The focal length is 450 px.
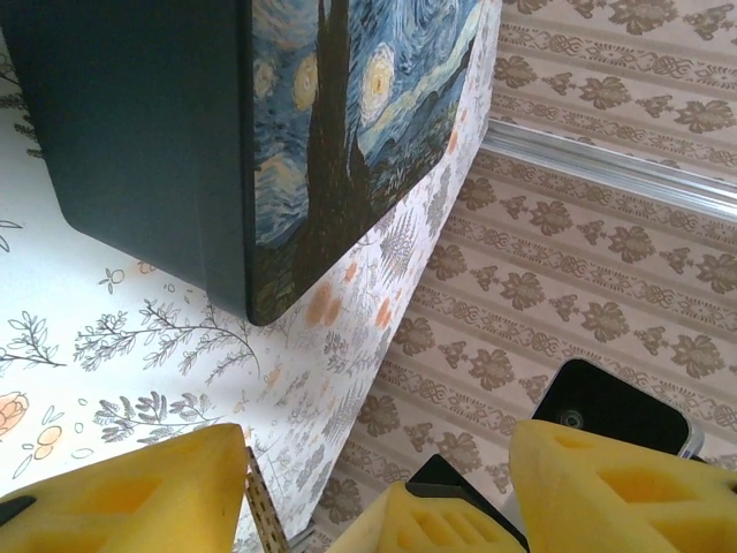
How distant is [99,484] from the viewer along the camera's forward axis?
0.069 m

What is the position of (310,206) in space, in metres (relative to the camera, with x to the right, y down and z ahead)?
(-0.017, -0.019, 0.124)

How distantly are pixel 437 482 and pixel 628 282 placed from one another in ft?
2.271

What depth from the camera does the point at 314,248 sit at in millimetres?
138

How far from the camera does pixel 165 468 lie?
2.81 inches

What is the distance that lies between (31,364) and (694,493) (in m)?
0.181

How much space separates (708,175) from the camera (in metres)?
0.713

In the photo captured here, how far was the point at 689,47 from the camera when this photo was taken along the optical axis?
0.531 meters

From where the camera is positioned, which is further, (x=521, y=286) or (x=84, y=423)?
(x=521, y=286)

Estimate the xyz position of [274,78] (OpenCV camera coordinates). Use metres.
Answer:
(-0.019, -0.040, 0.089)

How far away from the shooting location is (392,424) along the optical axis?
717mm

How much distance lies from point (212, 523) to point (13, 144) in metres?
0.113

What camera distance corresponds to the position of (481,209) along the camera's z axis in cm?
80.4

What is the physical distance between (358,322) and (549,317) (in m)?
0.385

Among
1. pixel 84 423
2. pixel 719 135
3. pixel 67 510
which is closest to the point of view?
pixel 67 510

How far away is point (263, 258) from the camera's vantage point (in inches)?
4.40

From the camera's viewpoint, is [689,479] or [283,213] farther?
[283,213]
